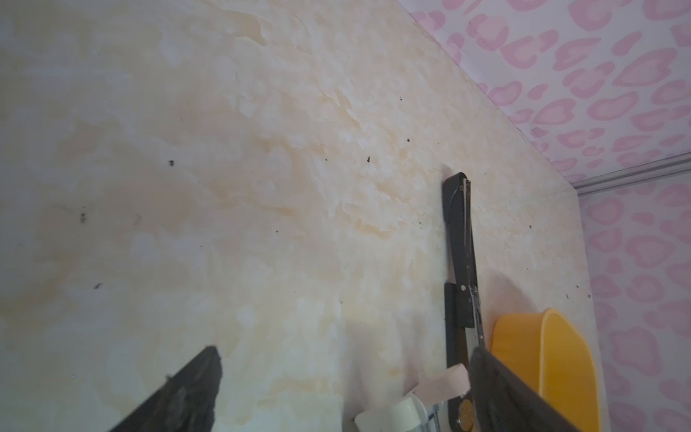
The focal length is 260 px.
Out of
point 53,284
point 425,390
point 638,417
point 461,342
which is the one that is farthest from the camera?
point 638,417

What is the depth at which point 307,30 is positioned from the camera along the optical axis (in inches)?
11.28

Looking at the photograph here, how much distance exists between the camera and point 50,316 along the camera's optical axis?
5.52 inches

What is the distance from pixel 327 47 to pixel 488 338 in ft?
1.327

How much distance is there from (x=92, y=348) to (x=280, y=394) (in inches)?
4.80

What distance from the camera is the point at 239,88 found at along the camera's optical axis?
22.8 cm

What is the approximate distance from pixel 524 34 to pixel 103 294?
0.628 m

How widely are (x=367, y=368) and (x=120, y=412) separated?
0.180m

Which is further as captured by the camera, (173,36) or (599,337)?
(599,337)

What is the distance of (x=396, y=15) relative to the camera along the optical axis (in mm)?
393

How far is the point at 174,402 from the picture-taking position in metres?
0.070

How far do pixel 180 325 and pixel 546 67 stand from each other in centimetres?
66.0

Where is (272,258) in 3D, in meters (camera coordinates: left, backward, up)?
(0.061, -0.214, -0.033)

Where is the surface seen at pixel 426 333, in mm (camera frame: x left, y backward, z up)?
(-91, -295, -124)

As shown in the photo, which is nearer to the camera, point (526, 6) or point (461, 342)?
point (461, 342)

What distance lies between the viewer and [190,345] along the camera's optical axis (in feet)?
0.568

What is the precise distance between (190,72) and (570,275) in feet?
2.450

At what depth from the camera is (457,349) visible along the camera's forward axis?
0.303 metres

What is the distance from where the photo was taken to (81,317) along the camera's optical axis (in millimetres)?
147

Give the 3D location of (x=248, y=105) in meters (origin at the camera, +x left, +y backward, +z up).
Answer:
(0.087, -0.229, 0.092)

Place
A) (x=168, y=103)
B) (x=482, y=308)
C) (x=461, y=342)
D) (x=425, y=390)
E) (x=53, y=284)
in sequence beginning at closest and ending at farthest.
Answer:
(x=53, y=284)
(x=168, y=103)
(x=425, y=390)
(x=461, y=342)
(x=482, y=308)

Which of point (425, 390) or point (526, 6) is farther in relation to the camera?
point (526, 6)

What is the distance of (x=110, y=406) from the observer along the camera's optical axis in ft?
0.481
